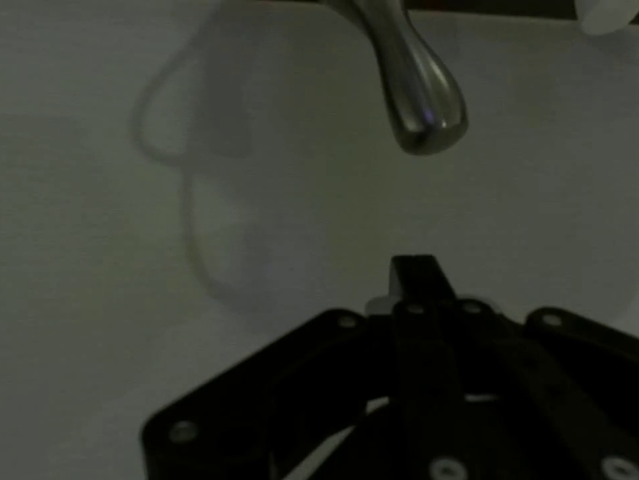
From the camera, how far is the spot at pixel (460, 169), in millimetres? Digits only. 313
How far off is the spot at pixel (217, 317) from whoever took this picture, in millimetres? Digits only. 296
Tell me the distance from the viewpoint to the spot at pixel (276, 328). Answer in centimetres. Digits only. 30.0
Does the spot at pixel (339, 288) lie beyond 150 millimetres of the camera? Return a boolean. True
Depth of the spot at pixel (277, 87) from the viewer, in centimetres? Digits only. 30.0
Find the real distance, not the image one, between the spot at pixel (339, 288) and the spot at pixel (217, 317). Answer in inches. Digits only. 3.0
